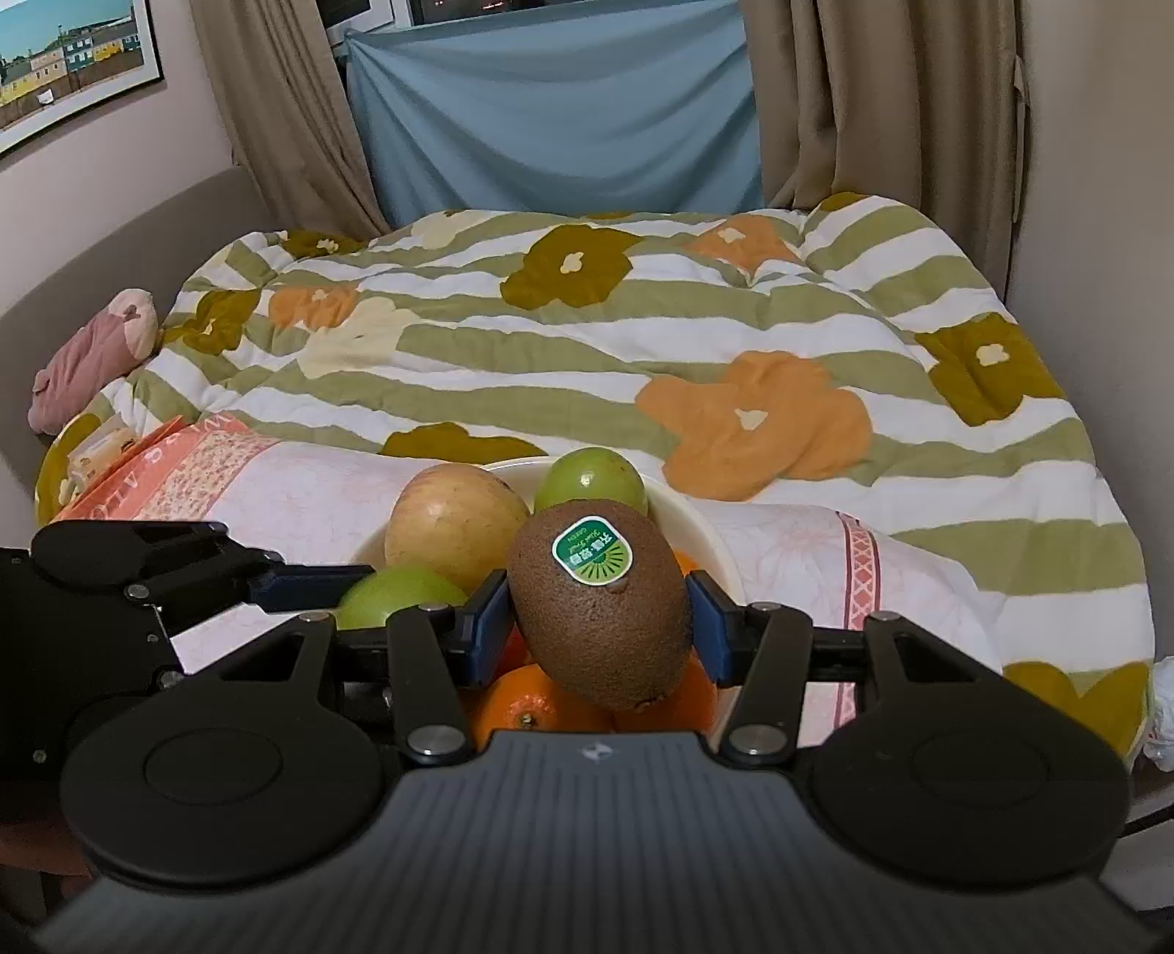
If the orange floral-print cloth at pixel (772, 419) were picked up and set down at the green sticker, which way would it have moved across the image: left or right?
left
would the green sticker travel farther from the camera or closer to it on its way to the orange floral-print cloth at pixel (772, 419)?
farther
